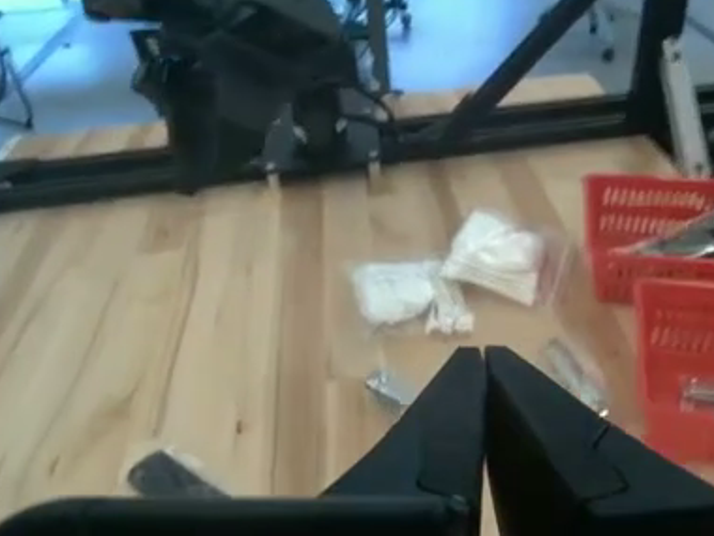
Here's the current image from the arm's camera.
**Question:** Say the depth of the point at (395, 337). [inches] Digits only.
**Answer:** 18.2

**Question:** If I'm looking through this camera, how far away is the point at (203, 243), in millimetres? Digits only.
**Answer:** 594

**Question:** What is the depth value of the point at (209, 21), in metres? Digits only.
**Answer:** 0.356

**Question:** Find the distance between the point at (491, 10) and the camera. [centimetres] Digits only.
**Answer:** 344.0

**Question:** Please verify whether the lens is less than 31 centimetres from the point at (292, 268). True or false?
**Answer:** false

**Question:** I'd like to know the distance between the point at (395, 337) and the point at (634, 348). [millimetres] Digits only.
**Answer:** 176

